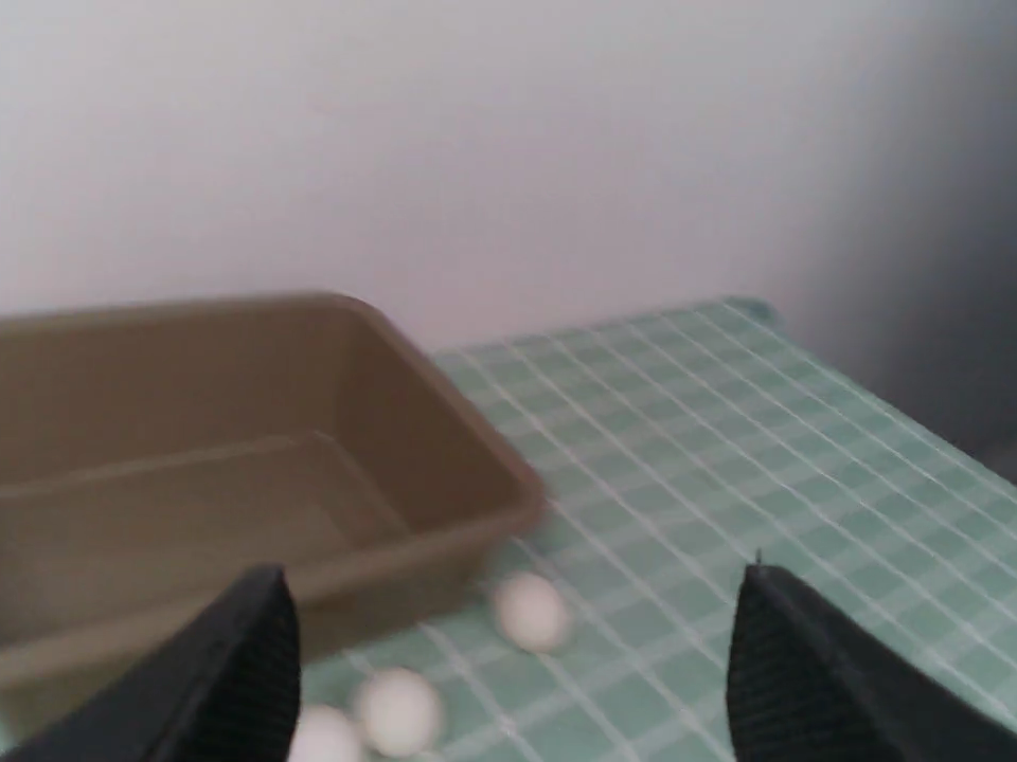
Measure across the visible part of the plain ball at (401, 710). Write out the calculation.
Physical size ~ 3.8 cm
Endpoints: (360, 728), (438, 696)
Size in the image = sqrt((438 - 360)**2 + (728 - 696)**2) = 84 px
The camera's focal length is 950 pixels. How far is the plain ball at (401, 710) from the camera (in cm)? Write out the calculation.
Distance from the camera = focal length * physical size / size in the image = 950 * 3.8 / 84 = 43.0 cm
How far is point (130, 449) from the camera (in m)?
0.57
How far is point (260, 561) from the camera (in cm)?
52.3
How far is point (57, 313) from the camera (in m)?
0.52
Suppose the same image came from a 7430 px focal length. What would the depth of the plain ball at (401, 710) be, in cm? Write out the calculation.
Distance from the camera = focal length * physical size / size in the image = 7430 * 3.8 / 84 = 336.1 cm
